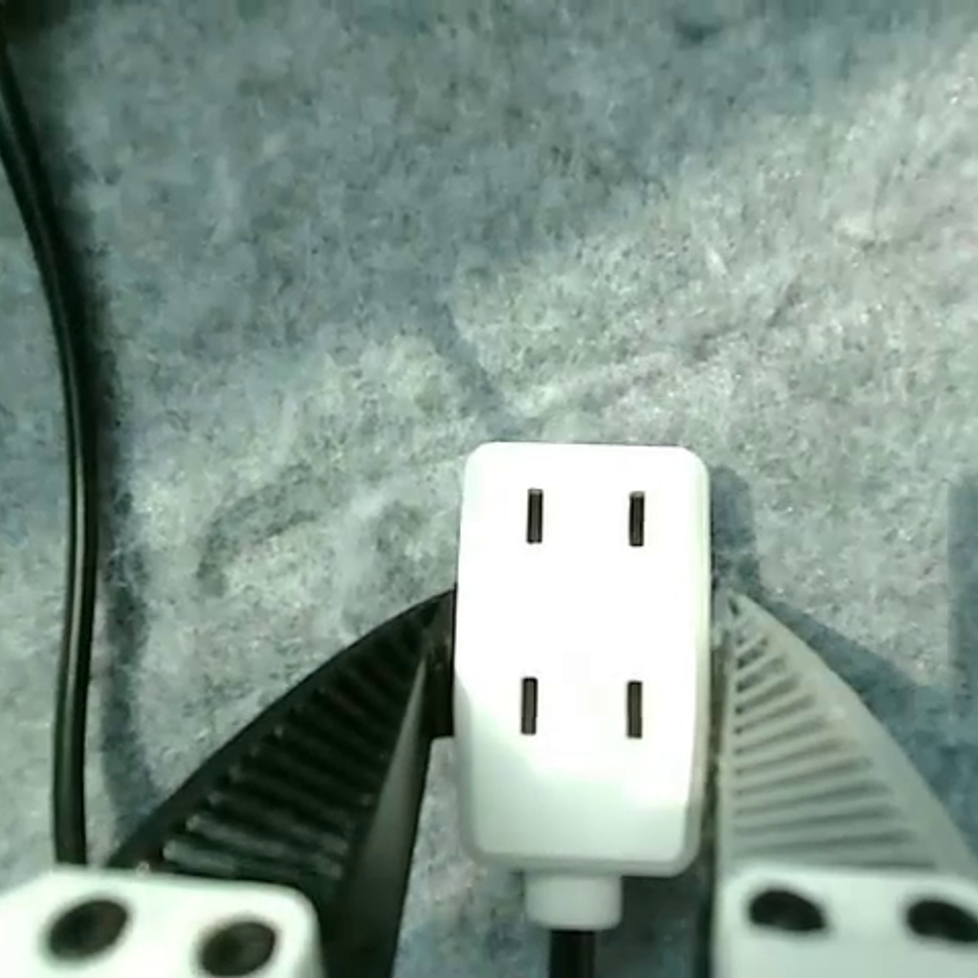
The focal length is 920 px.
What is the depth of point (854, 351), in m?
0.12
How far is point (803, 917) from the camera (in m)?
0.07
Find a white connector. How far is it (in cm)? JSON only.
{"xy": [585, 538], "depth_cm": 11.2}
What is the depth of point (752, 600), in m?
0.13
